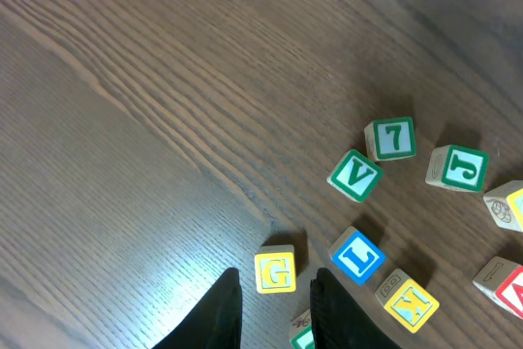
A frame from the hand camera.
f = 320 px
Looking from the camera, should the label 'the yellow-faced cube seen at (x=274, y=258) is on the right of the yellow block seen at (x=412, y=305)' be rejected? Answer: Yes.
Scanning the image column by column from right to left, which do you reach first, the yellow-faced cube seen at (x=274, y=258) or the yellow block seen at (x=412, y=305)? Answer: The yellow block.
